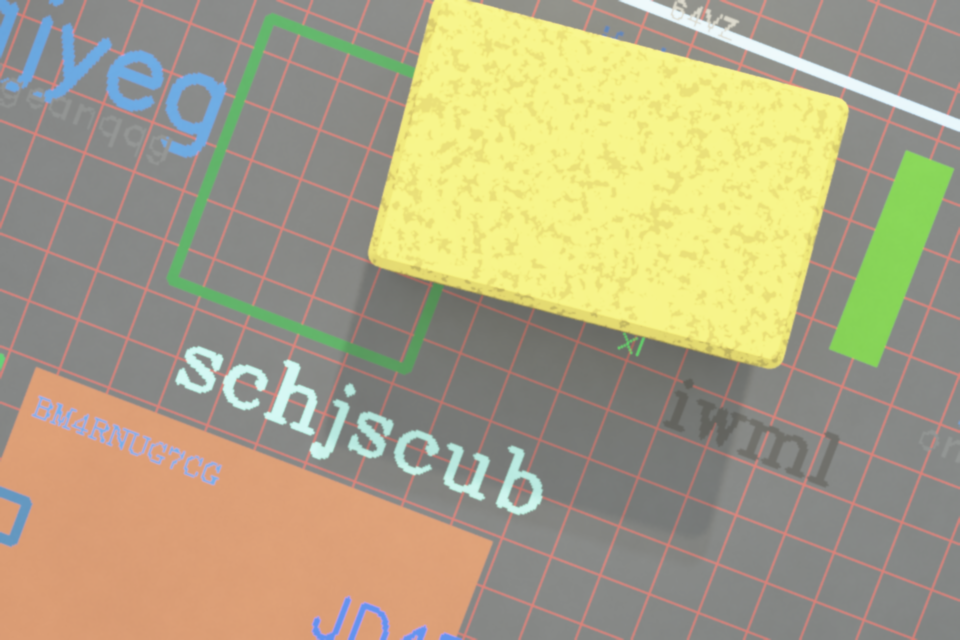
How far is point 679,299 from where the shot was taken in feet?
0.726

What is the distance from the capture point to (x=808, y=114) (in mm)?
221

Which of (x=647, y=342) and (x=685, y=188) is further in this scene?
(x=647, y=342)

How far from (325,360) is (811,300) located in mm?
112

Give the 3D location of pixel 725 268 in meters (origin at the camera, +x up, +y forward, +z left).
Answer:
(0.010, 0.221, -0.049)

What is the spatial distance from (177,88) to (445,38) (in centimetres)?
7.1

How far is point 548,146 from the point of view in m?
0.221

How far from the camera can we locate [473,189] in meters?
0.221

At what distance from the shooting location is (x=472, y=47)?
0.221m

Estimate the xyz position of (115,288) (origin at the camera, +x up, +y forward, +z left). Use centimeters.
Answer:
(0.7, 25.5, 8.4)

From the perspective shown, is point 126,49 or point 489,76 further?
point 126,49

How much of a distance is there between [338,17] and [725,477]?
0.452 ft

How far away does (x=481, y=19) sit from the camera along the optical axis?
221 mm

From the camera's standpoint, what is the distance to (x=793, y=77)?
254 millimetres

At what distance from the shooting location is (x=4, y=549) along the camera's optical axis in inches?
10.07

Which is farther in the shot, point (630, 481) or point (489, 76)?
point (630, 481)

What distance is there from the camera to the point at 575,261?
0.726 feet

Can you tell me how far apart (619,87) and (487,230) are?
0.039m

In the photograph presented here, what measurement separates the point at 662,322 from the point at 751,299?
1.8 centimetres

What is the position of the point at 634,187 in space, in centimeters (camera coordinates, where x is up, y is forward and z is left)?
(2.6, 22.1, -3.1)

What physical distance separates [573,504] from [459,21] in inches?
4.36
